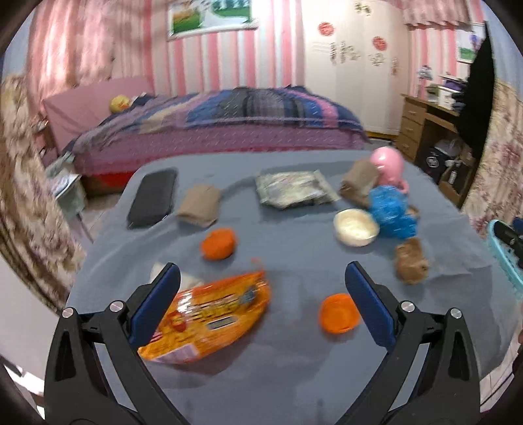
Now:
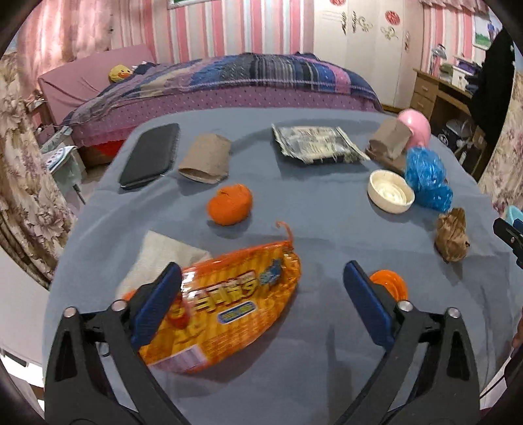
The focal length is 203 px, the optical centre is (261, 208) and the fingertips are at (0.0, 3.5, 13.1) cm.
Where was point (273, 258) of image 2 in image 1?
[249, 285]
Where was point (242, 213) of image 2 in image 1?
[228, 251]
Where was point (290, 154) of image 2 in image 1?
[268, 201]
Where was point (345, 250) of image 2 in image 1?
[308, 279]
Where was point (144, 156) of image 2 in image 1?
[148, 198]
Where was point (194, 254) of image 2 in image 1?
[190, 281]
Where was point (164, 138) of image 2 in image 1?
[164, 183]
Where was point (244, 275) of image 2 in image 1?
[228, 297]
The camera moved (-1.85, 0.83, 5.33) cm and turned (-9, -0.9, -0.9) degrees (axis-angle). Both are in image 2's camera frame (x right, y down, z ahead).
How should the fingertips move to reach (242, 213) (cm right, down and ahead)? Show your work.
In image 1: (228, 251)
Lens distortion: too large to triangulate
Depth by eye: about 18.1 cm
Right of the camera = (x - centre x) * depth / focal length = (242 - 261) * 18.1 / 203 = -1.7 cm
Down from the camera = (y - centre y) * depth / focal length = (213 - 208) * 18.1 / 203 = 0.4 cm
Offset = (right, down, depth) - fingertips = (-1.7, 0.4, 18.1) - (0.0, 3.5, 13.1) = (-1.7, -3.1, 5.0) cm
Between the fingers? no
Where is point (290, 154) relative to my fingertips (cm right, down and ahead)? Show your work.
In image 1: (268, 201)
Lens distortion: small
Without the rotation = (268, 201) rotated by (9, 0.9, 0.9) degrees = (272, 169)
Shift in x = 272 - 290 = -18 px
Pixels from centre = 272 - 261 = 11 px
Depth = (focal length * move right - pixels from centre * move ahead) / shift = (203 * (-1.85) - 11 * 5.33) / (-18) = (-375.55 - 58.63) / (-18) = -434.18 / (-18) = 24.1 cm
Right of the camera: about 3.6 cm
Down from the camera: about -6.7 cm
Offset = (right, down, depth) - fingertips = (3.6, -6.7, 24.1) - (0.0, 3.5, 13.1) = (3.6, -10.2, 11.0) cm
Between the fingers? no
